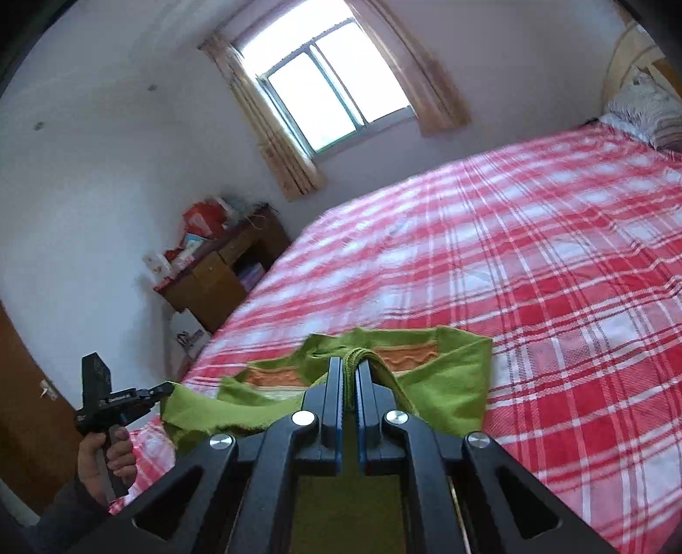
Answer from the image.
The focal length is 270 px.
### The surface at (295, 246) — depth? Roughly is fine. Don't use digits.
one hundred fifteen centimetres

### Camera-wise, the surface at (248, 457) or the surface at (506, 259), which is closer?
the surface at (248, 457)

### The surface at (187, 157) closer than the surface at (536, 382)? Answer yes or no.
no

